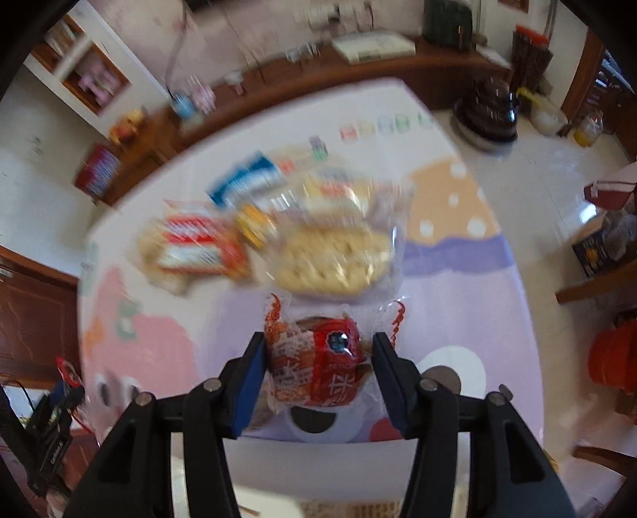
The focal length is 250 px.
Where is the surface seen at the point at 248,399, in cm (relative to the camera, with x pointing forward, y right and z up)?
(7.8, -2.6, -4.5)

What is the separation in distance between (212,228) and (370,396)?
0.20 m

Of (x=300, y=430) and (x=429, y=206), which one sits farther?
(x=429, y=206)

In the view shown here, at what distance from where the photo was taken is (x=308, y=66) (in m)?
0.77

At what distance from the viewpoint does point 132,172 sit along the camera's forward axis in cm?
75.4

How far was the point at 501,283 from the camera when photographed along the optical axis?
0.17 meters

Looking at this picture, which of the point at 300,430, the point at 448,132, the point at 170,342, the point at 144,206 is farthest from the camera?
the point at 448,132

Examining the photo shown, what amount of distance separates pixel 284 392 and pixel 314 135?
26.2 cm

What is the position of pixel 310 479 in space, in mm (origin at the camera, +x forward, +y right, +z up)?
(160, -8, -183)

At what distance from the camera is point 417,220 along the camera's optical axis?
19.8cm

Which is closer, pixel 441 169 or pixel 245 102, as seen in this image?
pixel 441 169

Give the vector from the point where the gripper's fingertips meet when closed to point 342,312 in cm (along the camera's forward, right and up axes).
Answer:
(6.5, 1.8, 0.6)

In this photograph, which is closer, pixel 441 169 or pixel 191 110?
pixel 441 169

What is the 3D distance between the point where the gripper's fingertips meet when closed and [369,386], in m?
0.08

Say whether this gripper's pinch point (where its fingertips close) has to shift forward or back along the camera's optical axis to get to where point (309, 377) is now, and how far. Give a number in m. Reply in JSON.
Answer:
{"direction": "back", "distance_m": 0.028}

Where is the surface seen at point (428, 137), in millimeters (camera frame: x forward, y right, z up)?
(216, 119, 150)

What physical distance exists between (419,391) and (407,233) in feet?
0.50

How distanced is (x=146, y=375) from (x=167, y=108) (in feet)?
3.94

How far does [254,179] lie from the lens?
0.747ft

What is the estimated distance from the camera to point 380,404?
16.9 cm

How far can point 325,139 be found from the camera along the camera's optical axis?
0.25 metres

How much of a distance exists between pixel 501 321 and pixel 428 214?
0.11 meters

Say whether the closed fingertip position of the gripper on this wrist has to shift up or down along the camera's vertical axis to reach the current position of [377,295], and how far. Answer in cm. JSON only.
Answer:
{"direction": "up", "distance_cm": 2.0}

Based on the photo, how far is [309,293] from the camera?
187mm

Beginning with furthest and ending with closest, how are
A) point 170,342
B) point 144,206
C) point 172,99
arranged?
point 172,99, point 144,206, point 170,342

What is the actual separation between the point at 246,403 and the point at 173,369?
209 millimetres

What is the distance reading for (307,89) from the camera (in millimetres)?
774
